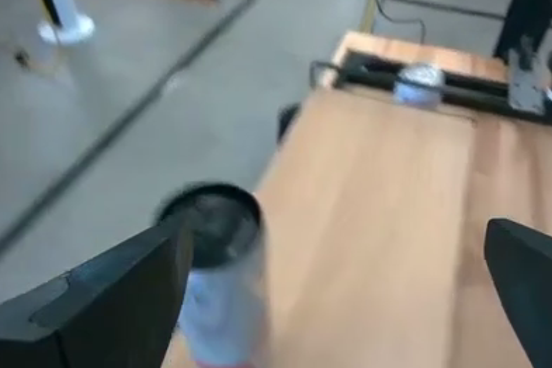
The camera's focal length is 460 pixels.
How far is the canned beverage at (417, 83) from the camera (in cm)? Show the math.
Actual size ≈ 6.2 cm
Endpoints: (398, 81), (443, 87)
Size in the image = √((443 − 398)² + (87 − 81)²) = 45 px
Distance = focal length × actual size ÷ size in the image = 460 × 6.2 ÷ 45 = 63.4 cm
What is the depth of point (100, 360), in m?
0.07
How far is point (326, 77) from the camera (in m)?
0.80
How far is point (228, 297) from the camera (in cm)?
23.0
